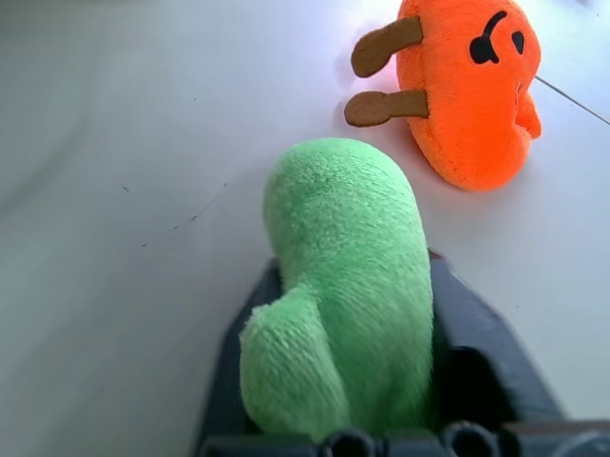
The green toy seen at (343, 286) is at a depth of 0.063 m.
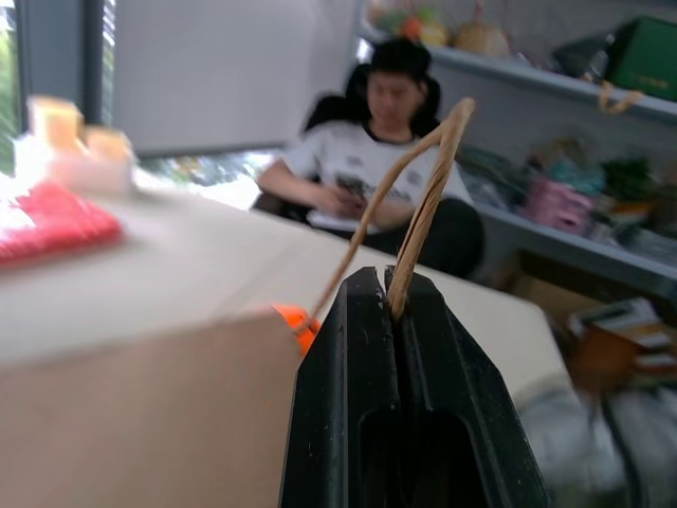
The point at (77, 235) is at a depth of 0.467 m.
